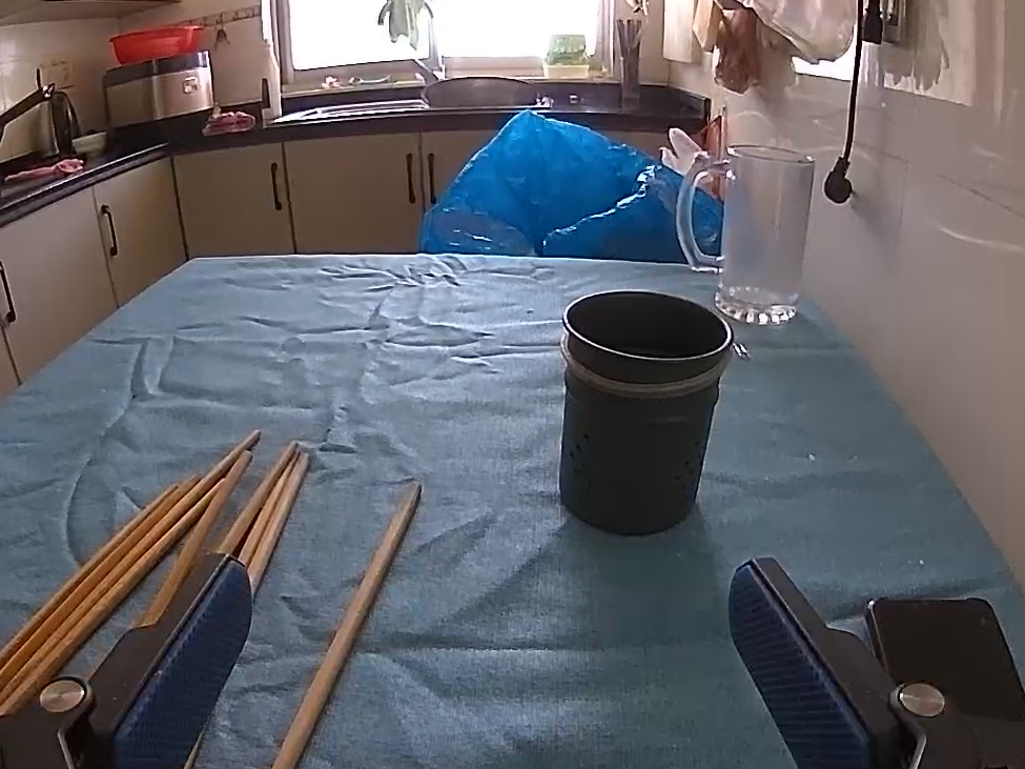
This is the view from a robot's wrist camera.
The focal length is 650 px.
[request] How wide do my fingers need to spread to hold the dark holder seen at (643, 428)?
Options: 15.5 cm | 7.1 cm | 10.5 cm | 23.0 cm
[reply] 7.1 cm
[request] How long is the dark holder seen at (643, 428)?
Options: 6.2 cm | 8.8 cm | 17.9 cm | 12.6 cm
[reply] 12.6 cm
